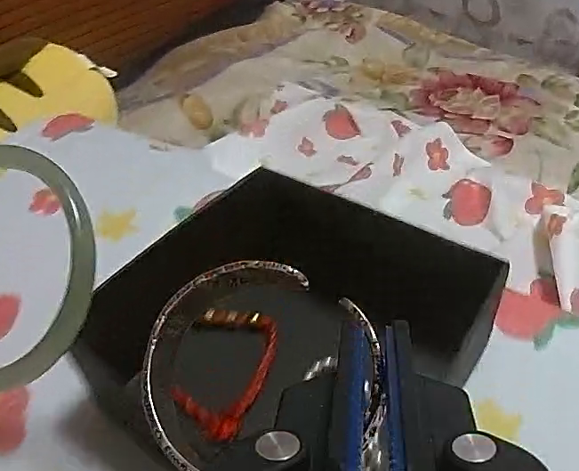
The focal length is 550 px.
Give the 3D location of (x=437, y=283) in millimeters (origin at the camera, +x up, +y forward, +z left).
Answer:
(-21, 226, -62)

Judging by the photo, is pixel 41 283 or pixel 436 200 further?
pixel 436 200

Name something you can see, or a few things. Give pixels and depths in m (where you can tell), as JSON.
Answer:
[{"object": "pale green jade bangle", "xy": [58, 190]}, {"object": "black open box", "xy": [307, 226], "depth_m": 0.260}, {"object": "silver bangle", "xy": [173, 342]}, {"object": "red cord", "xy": [245, 386]}]

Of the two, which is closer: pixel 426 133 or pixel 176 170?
pixel 176 170

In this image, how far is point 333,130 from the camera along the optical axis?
0.907m

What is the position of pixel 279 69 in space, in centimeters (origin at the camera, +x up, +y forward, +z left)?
(33.6, 108.2, 2.5)

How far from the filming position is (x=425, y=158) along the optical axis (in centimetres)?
82.3

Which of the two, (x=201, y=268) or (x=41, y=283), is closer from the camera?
(x=201, y=268)

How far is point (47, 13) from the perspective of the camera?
2.938 feet

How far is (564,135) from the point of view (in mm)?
941

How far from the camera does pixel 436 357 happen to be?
23.6 centimetres

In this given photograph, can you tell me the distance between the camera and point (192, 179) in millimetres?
362

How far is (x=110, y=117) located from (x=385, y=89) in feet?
1.969

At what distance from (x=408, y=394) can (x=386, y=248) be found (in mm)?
147

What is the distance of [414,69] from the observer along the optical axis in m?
1.172

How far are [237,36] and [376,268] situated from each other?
3.392 ft

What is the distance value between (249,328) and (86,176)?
19.0 cm

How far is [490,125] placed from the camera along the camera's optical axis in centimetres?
97.7
